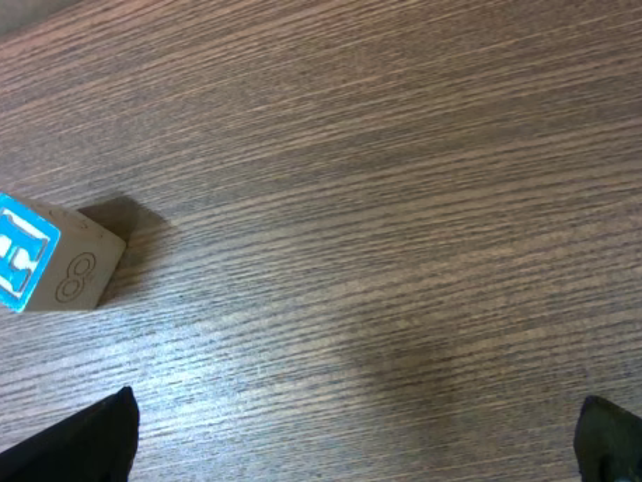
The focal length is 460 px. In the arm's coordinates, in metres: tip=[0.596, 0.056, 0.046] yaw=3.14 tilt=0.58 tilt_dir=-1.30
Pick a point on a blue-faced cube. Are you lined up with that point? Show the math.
Blue-faced cube: at (42, 258)
Spot straight below the gripper: (386, 379)
Error right in the picture ≈ -0.105 m
Error up in the picture ≈ 0.038 m
Picture right, in the arm's axes = (cos(yaw), sin(yaw)) = (cos(3.14), sin(3.14)) = (-1.000, 0.002)
Picture up, in the arm's axes = (-sin(yaw), cos(yaw)) = (-0.002, -1.000)
Move = error right · picture right + error up · picture up = -0.105 · (-1.000, 0.002) + 0.038 · (-0.002, -1.000) = (0.105, -0.038) m
Target = tip + move = (0.596, 0.056) + (0.105, -0.038) = (0.701, 0.018) m
Distance to move = √(0.105² + (-0.038)²) = 0.112 m
Lined up (within 0.02 m)? 0.112 ≥ 0.02, so no
